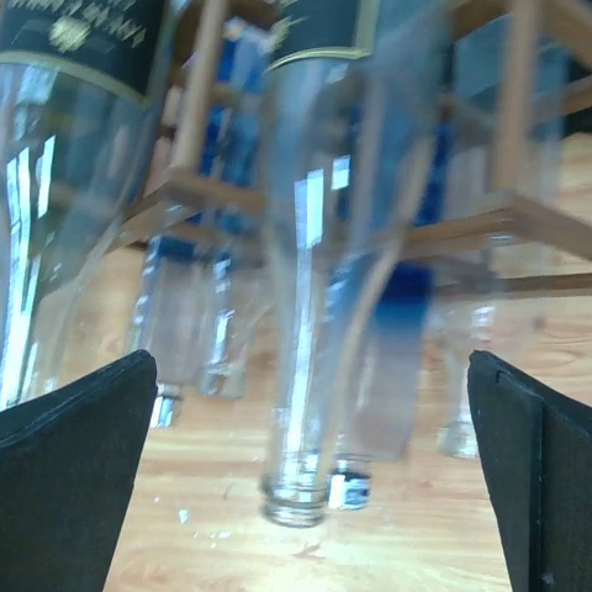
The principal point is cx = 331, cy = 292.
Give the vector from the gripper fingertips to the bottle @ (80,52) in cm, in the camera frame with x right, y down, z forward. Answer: [-11.3, -13.4, 10.1]
